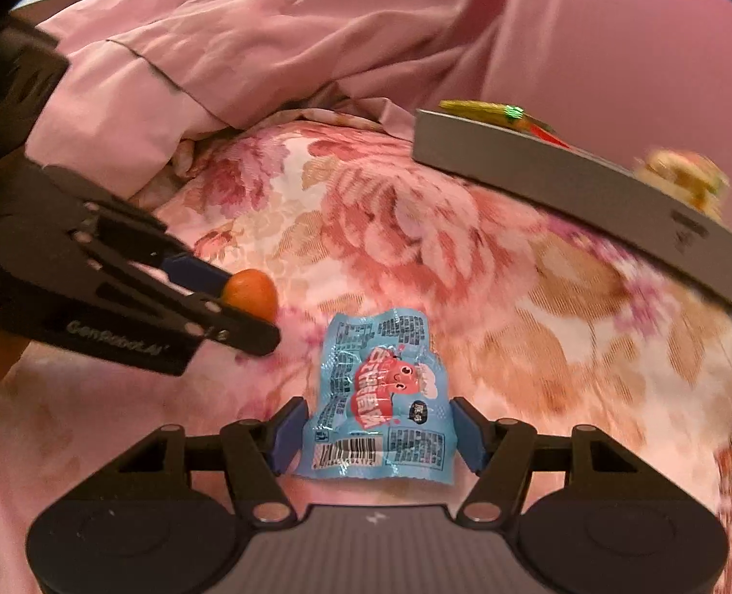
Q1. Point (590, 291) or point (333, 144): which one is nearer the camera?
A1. Of point (590, 291) and point (333, 144), the lower depth value goes to point (590, 291).

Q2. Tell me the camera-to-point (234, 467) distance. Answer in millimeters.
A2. Relative to the camera, point (234, 467) sits at a depth of 68mm.

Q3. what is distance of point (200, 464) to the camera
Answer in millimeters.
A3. The depth of point (200, 464) is 80mm.

